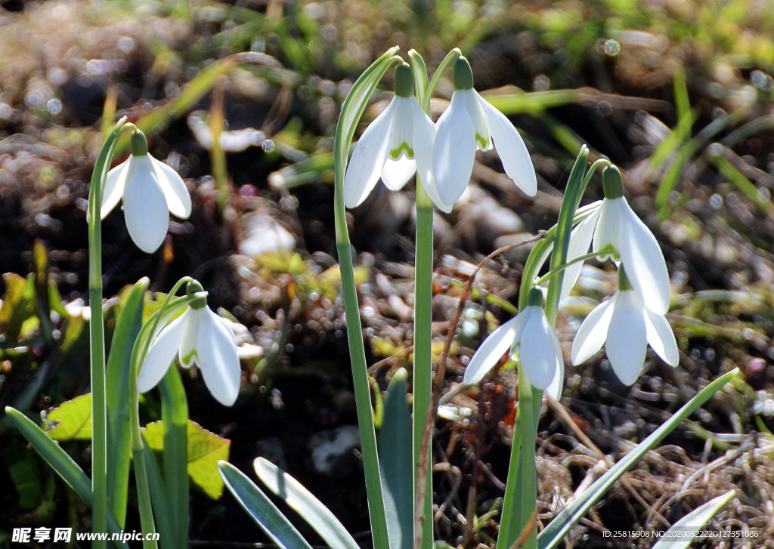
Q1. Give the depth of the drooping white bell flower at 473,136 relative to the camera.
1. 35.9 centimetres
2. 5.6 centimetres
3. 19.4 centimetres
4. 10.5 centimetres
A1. 3. 19.4 centimetres

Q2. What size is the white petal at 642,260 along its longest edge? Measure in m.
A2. 0.023 metres

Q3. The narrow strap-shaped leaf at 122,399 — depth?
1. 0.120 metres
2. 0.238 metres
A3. 2. 0.238 metres

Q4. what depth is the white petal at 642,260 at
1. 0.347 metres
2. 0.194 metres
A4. 2. 0.194 metres

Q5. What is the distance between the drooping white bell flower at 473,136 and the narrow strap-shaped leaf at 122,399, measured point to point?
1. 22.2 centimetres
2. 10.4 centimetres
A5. 2. 10.4 centimetres

